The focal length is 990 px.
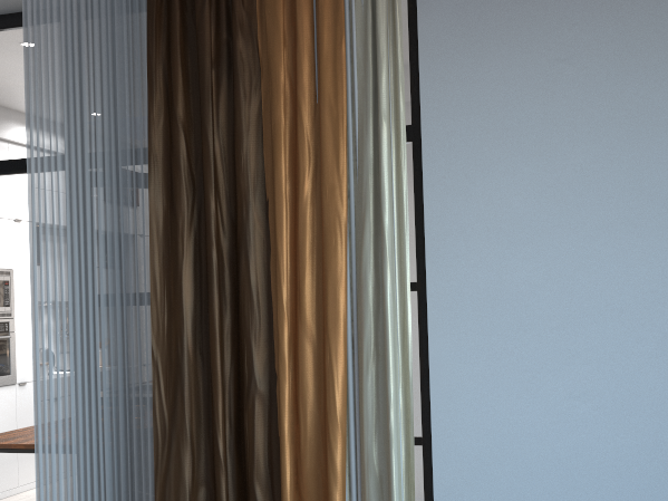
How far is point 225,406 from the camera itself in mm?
3131

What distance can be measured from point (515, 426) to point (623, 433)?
0.31m

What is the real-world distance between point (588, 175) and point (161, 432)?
1.52 meters

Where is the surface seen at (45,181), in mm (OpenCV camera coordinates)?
(-995, -238, 3396)

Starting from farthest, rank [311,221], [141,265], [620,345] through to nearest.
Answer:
[141,265], [311,221], [620,345]

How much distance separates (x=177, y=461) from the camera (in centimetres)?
306

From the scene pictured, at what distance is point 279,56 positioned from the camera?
10.2 feet

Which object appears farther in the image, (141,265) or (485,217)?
(141,265)

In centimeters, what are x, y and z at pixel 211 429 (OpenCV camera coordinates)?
(-39, 57, 311)

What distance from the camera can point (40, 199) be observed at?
340 cm

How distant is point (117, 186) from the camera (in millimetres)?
3338

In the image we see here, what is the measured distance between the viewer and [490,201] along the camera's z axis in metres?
3.02

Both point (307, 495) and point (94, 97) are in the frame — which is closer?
point (307, 495)

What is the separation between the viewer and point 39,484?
3.35 metres

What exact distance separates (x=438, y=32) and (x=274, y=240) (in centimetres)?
82

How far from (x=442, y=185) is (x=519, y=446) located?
32.5 inches

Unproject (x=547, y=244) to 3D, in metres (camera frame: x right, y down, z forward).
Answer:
(0.63, -0.02, 2.97)

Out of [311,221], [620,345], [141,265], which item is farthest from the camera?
[141,265]

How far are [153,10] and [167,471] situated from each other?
1469 mm

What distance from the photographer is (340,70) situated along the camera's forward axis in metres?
3.08

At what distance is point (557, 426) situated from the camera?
9.64ft

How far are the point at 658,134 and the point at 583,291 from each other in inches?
19.7

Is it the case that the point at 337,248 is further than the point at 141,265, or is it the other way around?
the point at 141,265
